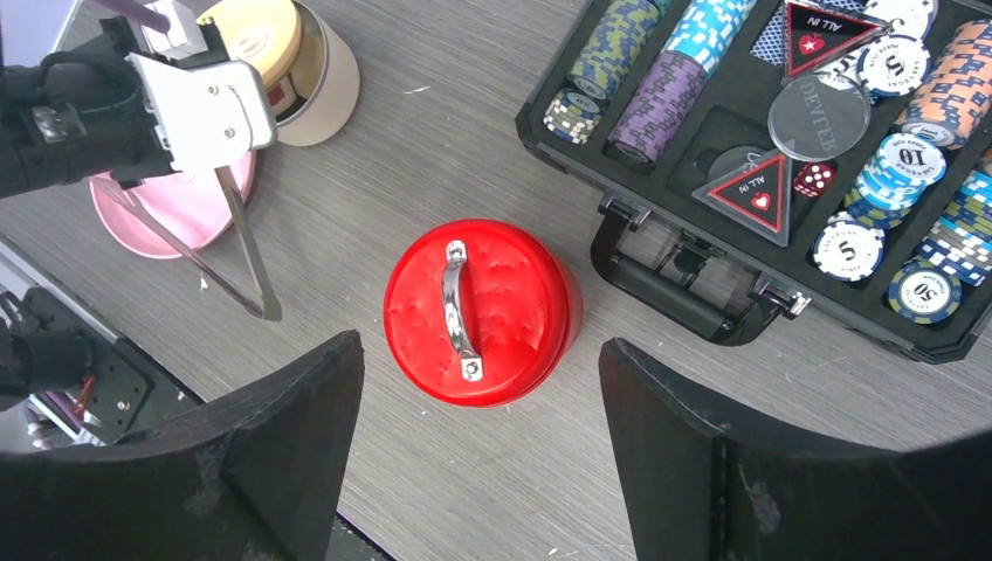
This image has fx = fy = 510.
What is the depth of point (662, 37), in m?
0.355
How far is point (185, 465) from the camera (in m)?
0.064
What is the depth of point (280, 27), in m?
0.417
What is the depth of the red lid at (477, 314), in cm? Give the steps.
Physical size ≈ 10.3 cm
Edges: (477, 220), (477, 406)
Size in pixels = 406 − 220 = 186 px
Depth = focal length × physical size ÷ size in pixels = 510 × 10.3 ÷ 186 = 28.2 cm
